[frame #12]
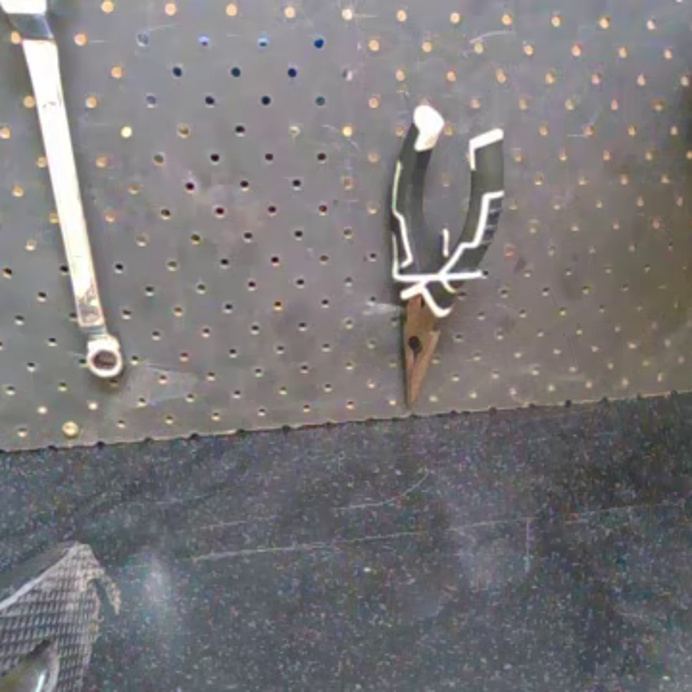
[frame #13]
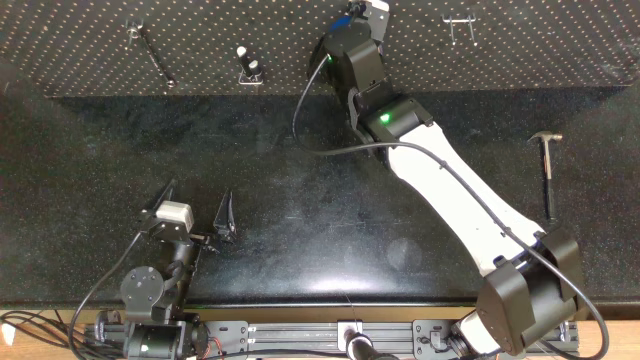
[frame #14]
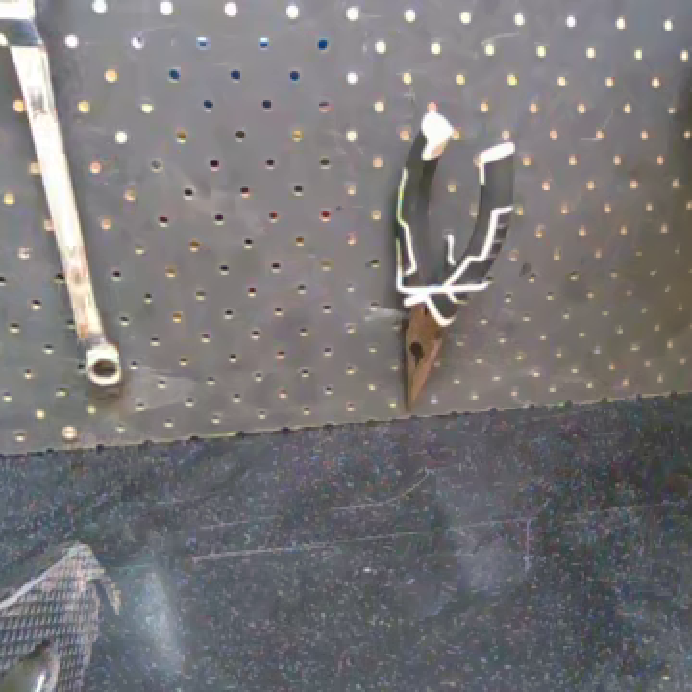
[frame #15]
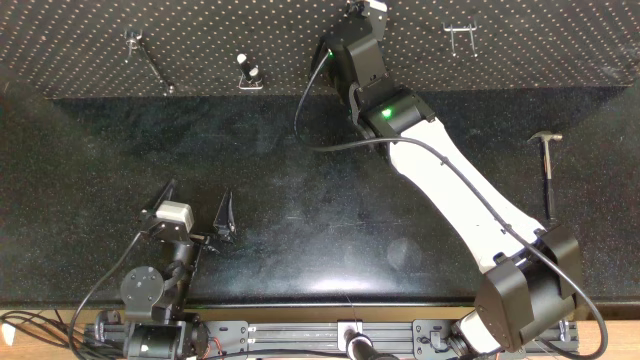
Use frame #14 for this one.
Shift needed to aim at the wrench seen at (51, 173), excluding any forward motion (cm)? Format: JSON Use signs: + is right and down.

{"right_cm": -16.4, "down_cm": -1.9}

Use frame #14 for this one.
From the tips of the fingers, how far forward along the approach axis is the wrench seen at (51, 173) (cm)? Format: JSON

{"result_cm": 20.6}

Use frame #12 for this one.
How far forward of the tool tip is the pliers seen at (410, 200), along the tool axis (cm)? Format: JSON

{"result_cm": 25.0}

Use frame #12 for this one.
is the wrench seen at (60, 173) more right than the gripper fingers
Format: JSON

{"result": false}

